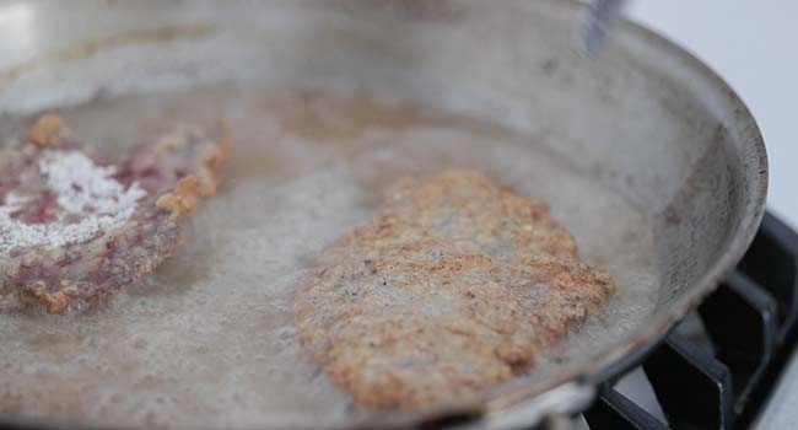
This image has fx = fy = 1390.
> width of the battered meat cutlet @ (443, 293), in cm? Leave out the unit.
11.0
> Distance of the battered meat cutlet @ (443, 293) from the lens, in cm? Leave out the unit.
52.3
